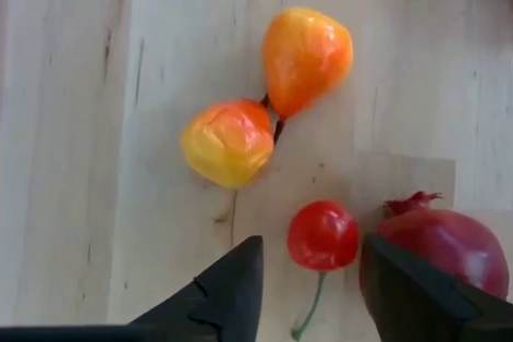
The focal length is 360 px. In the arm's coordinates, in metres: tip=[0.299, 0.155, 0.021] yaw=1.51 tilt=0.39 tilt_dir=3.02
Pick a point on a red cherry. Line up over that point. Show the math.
Red cherry: at (322, 235)
Going straight down, the gripper lands at: (317, 251)
Gap right in the image ≈ 0.002 m
Gap up in the image ≈ 0.005 m
Image right, in the arm's axes = (cos(yaw), sin(yaw)) = (cos(1.51), sin(1.51)) = (0.061, 0.998)
Image up, in the arm's axes = (-sin(yaw), cos(yaw)) = (-0.998, 0.061)
Move = gap right × image right + gap up × image up = 0.002 × (0.061, 0.998) + 0.005 × (-0.998, 0.061) = (-0.005, 0.002) m
Target = tip + move = (0.299, 0.155) + (-0.005, 0.002) = (0.294, 0.157) m
Distance to move = √((-0.005)² + 0.002²) = 0.005 m
Lined up already (within 0.02 m)? 0.005 < 0.02, so yes
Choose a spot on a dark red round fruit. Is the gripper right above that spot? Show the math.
Dark red round fruit: at (443, 249)
Going straight down, the gripper lands at: (317, 251)
Gap right in the image ≈ 0.035 m
Gap up in the image ≈ 0.002 m
Image right, in the arm's axes = (cos(yaw), sin(yaw)) = (cos(1.51), sin(1.51)) = (0.061, 0.998)
Image up, in the arm's axes = (-sin(yaw), cos(yaw)) = (-0.998, 0.061)
Move = gap right × image right + gap up × image up = 0.035 × (0.061, 0.998) + 0.002 × (-0.998, 0.061) = (0.000, 0.035) m
Target = tip + move = (0.299, 0.155) + (0.000, 0.035) = (0.299, 0.190) m
Distance to move = √(0.000² + 0.035²) = 0.035 m
Lined up (within 0.02 m)? 0.035 ≥ 0.02, so no
